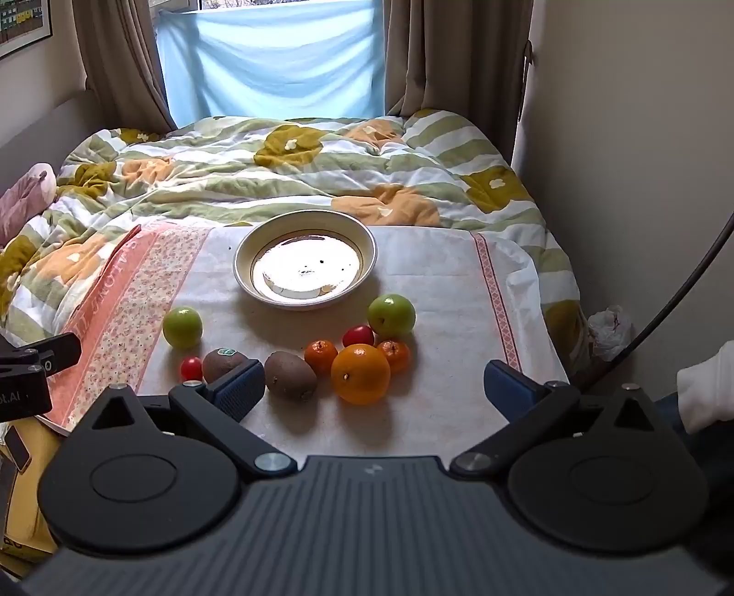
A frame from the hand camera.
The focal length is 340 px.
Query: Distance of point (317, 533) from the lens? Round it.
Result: Depth: 4 centimeters.
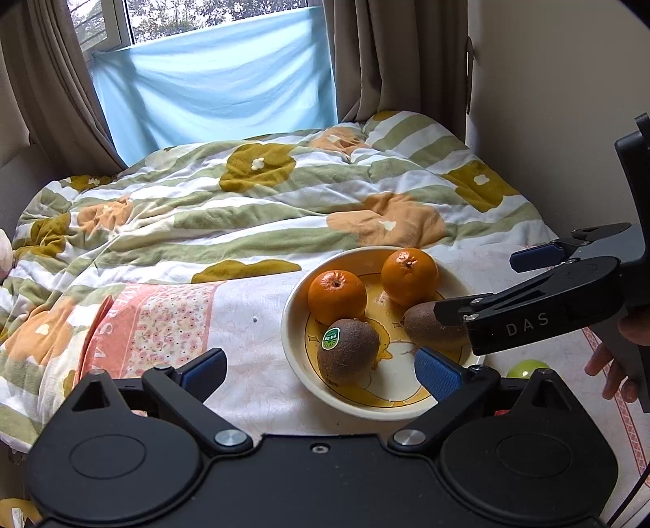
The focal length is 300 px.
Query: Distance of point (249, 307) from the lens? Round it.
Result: Depth: 35 centimeters.
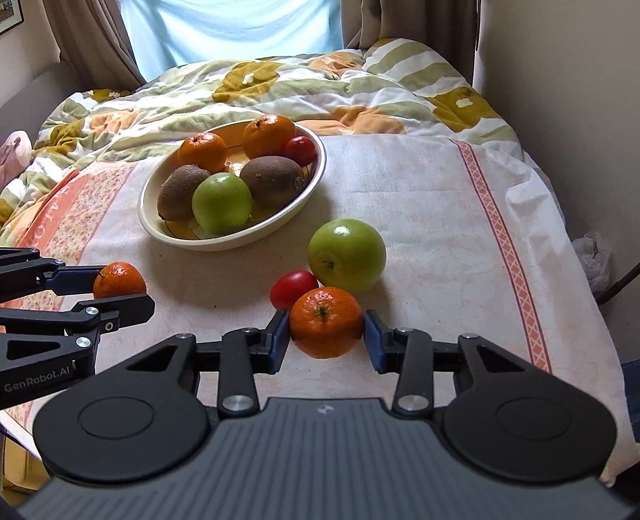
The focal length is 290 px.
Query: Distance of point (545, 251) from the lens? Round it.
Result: Depth: 21 centimeters.
